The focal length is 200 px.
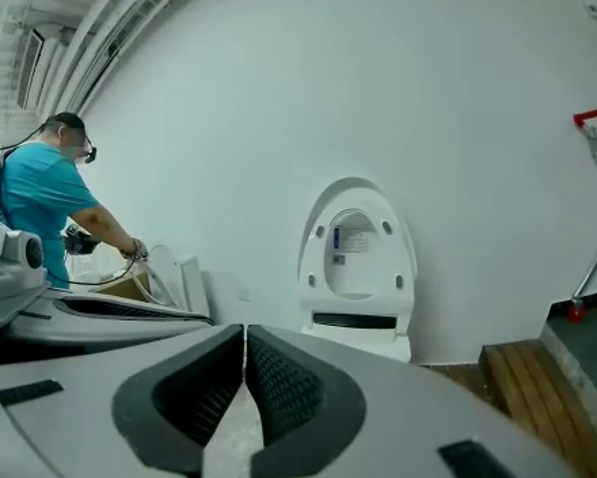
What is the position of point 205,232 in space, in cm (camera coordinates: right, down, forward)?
(-57.5, -3.5, 119.3)

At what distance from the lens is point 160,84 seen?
1.040 m

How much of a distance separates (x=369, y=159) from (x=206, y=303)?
1215mm

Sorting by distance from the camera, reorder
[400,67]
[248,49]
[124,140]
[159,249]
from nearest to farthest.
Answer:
[400,67], [248,49], [159,249], [124,140]

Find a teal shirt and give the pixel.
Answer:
(34, 208)

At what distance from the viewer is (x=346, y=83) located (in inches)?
29.93

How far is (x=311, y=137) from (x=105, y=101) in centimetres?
225.8

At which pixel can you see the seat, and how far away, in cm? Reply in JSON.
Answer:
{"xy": [357, 261], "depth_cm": 81.9}

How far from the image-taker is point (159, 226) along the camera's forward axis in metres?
1.340

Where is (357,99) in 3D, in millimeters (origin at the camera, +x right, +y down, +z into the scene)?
(269, -566, 766)

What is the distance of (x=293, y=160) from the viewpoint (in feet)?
3.011

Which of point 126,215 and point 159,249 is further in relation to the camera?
point 126,215

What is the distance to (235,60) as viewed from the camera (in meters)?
0.869

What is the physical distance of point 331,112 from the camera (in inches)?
31.92

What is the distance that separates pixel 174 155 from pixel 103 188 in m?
1.323

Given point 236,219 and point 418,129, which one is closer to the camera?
point 418,129

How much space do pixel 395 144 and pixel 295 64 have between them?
1.925 ft

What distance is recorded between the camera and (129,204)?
4.689 feet

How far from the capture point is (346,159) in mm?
841
